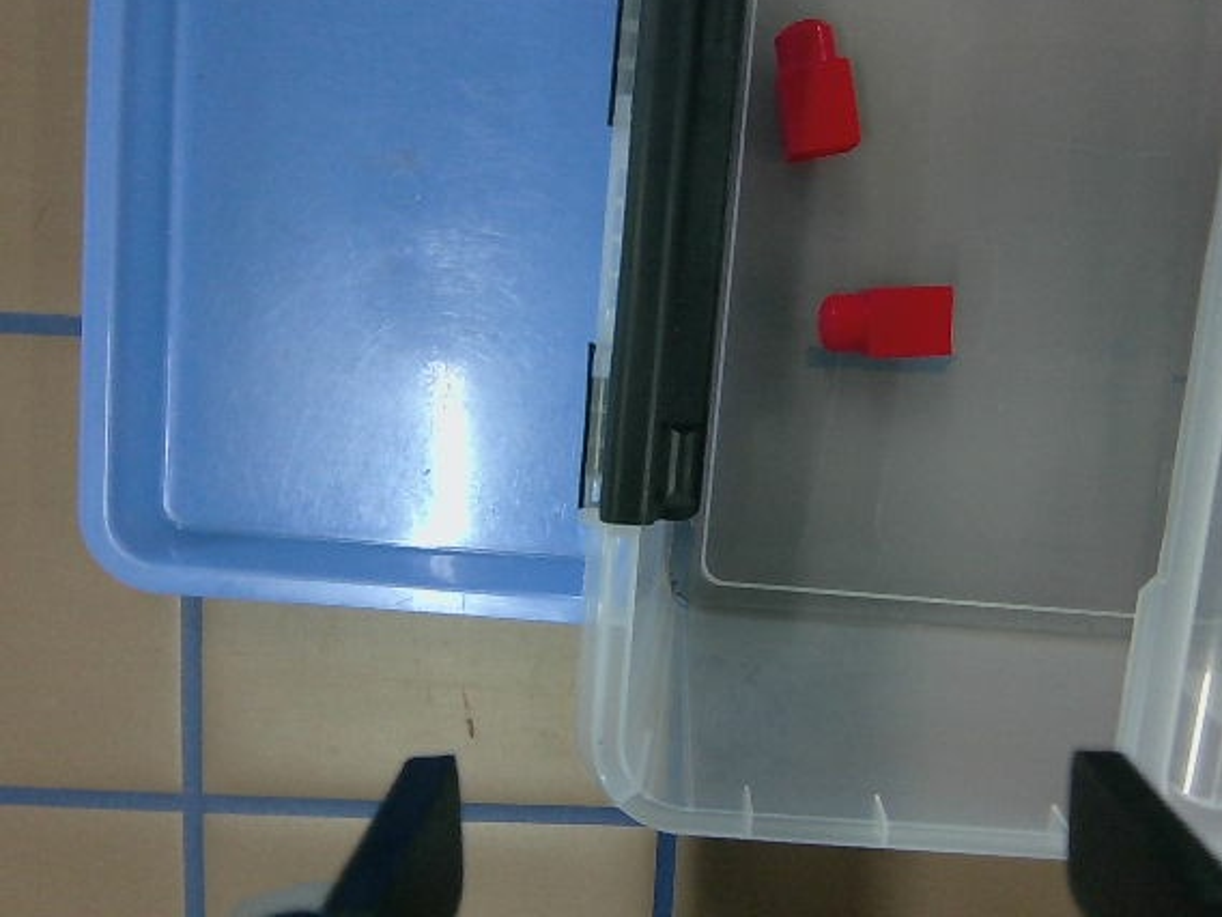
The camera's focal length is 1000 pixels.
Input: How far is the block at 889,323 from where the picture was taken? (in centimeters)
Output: 44.0 centimeters
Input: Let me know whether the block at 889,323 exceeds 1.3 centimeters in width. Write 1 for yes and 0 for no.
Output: 1
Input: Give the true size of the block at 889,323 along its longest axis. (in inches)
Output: 2.4 inches
